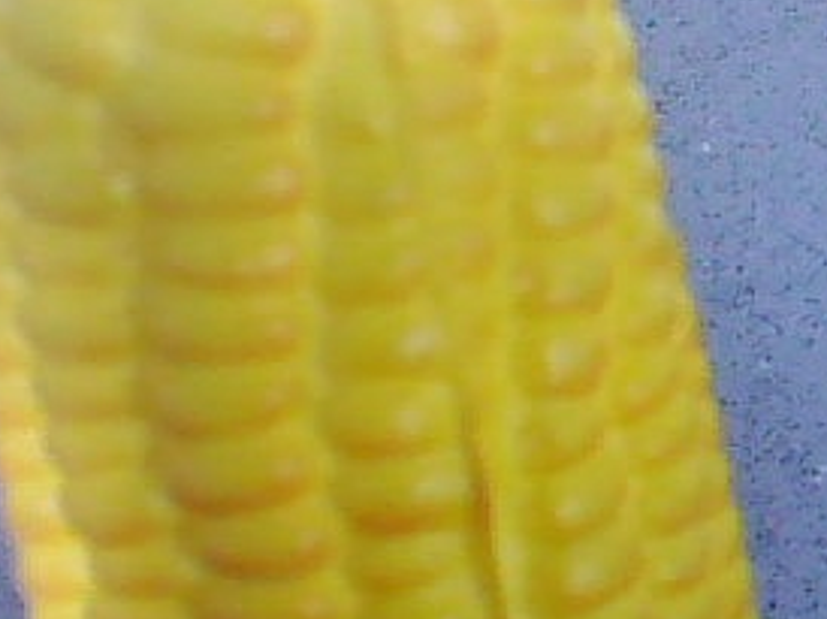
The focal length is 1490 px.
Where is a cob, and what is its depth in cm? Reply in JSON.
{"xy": [345, 375], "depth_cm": 8.3}
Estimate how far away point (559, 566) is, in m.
0.089
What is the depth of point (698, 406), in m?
0.097
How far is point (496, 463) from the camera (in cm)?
8.6
